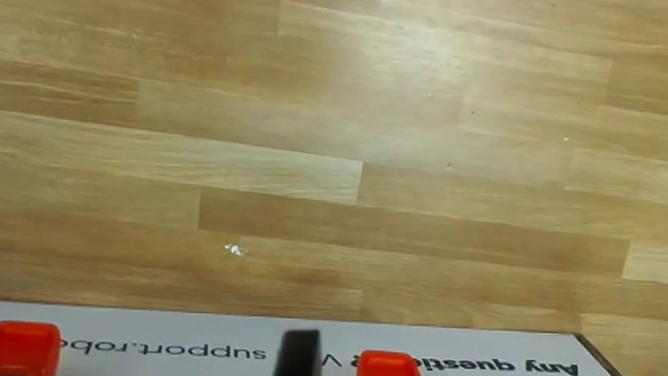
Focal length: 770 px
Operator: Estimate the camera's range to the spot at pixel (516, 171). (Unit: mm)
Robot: 476 millimeters
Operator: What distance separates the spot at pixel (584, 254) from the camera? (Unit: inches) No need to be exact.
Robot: 19 inches
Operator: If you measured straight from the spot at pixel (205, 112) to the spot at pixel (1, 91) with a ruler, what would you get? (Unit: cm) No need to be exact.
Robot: 11 centimeters
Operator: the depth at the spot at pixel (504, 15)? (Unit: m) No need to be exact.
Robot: 0.45 meters
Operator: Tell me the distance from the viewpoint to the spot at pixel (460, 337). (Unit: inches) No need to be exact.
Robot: 19 inches
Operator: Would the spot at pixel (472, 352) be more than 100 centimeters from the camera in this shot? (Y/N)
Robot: N
